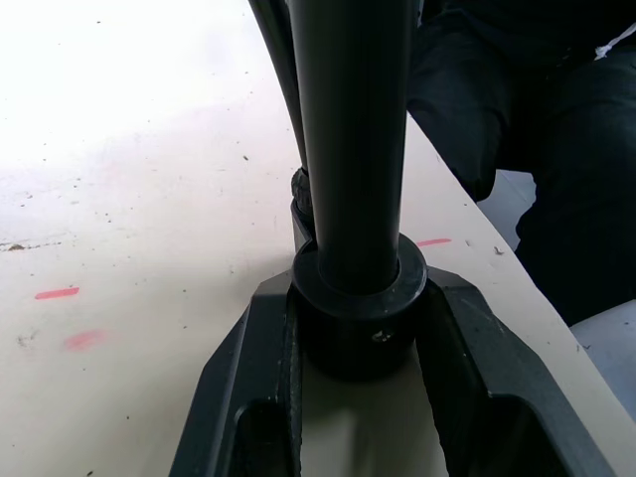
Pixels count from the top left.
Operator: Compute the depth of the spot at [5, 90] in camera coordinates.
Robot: 21.4 cm
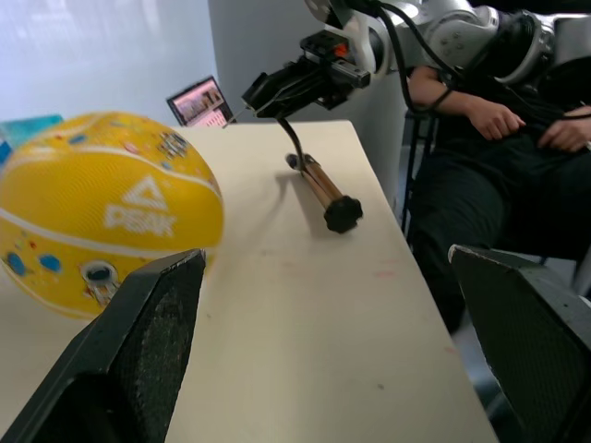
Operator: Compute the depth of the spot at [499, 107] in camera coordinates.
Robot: 89.5 cm
